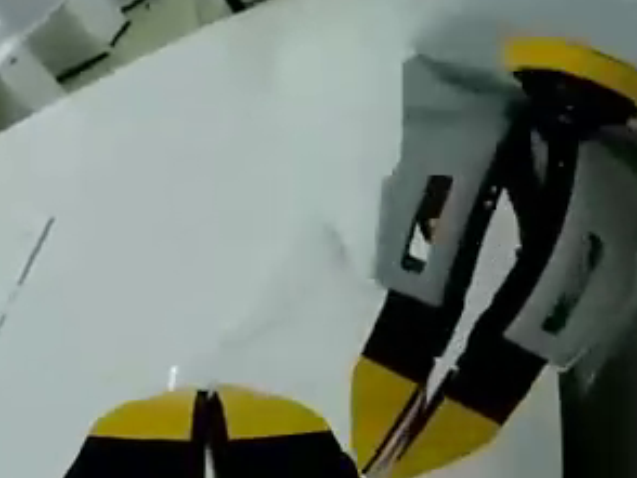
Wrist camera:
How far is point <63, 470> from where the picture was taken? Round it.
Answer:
~31 centimeters
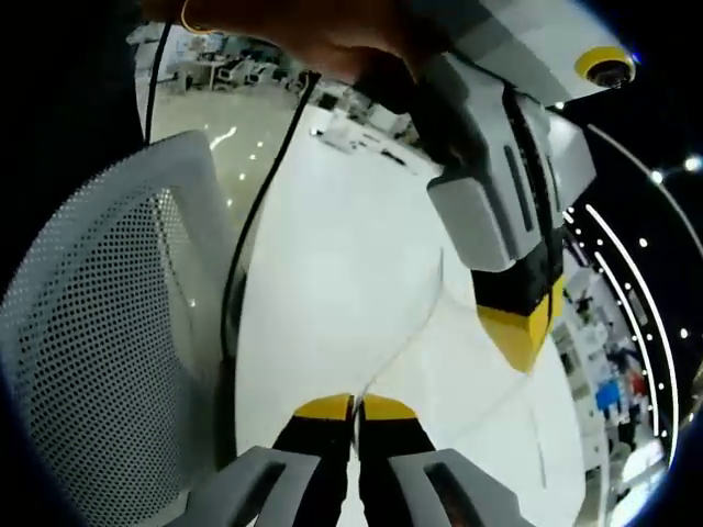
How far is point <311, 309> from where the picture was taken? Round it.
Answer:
~26 centimeters
